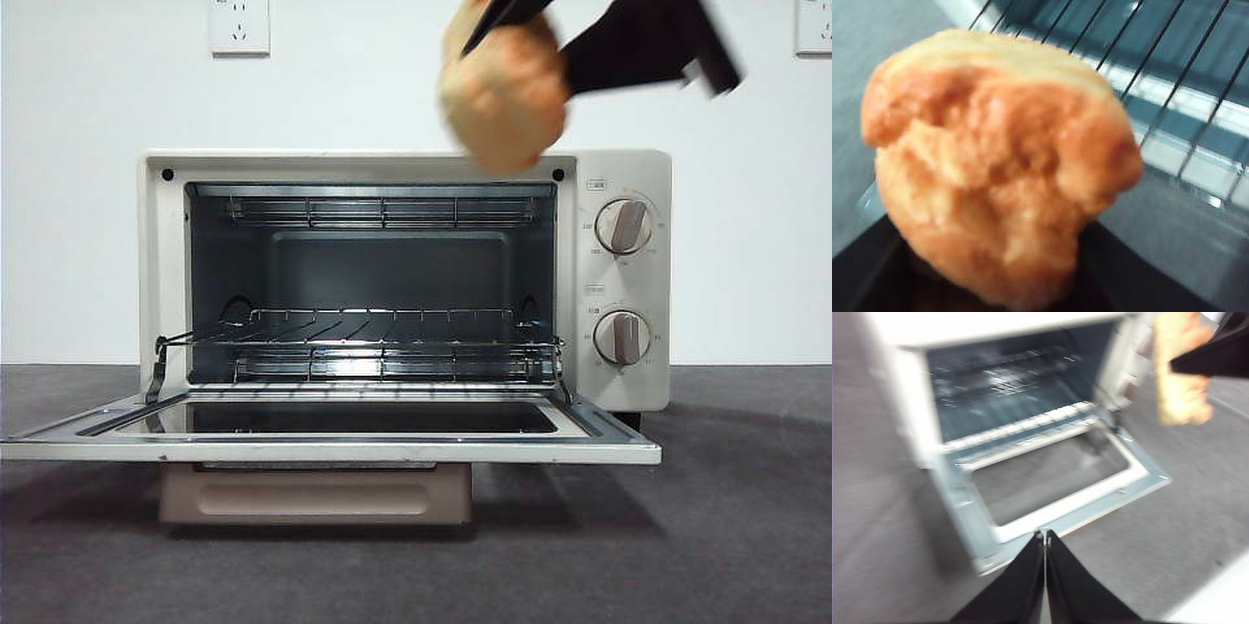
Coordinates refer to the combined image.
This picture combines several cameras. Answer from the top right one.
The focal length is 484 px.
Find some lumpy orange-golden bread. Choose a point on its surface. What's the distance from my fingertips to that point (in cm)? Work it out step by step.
Where the fingertips would meet: at (986, 203), depth: about 12.3 cm
Lumpy orange-golden bread: at (996, 164), depth: about 7.6 cm
Forward = object depth - fingertip depth = 7.6 - 12.3 = -4.7 cm
Right of the fingertips: about 0.1 cm
Down from the fingertips: about -1.7 cm
Total distance = sqrt(forward^2 + right^2 + down^2) = sqrt((-4.7)^2 + 0.1^2 + (-1.7)^2) = 5.0 cm
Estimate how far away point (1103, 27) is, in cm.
36.6
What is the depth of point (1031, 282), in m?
0.077
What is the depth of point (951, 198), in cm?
7.6
